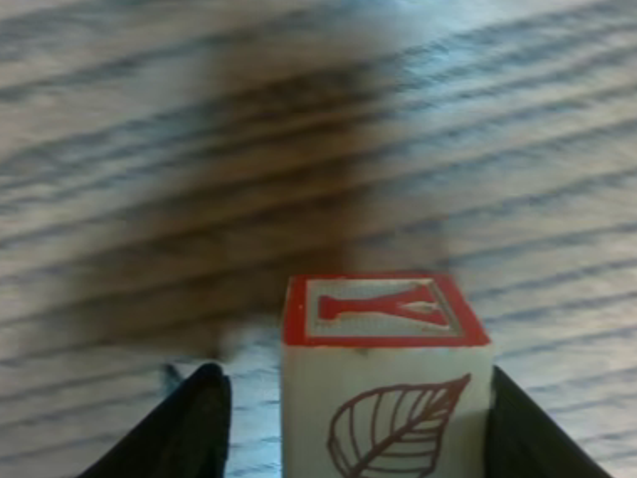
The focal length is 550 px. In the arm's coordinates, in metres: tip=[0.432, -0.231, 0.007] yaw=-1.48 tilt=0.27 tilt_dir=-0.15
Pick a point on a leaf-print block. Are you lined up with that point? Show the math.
Leaf-print block: at (387, 357)
Going straight down, the gripper lands at: (337, 394)
Gap right in the image ~ 0.006 m
Gap up in the image ~ 0.017 m
Image right, in the arm's axes = (cos(yaw), sin(yaw)) = (cos(-1.48), sin(-1.48)) = (0.091, -0.996)
Image up, in the arm's axes = (-sin(yaw), cos(yaw)) = (0.996, 0.091)
Move = gap right * image right + gap up * image up = 0.006 * (0.091, -0.996) + 0.017 * (0.996, 0.091) = (0.017, -0.004) m
New position = tip + move = (0.432, -0.231) + (0.017, -0.004) = (0.449, -0.235) m
Length of the move = sqrt(0.017**2 + (-0.004)**2) = 0.017 m
Lined up (within 0.02 m)? 0.017 < 0.02, so yes
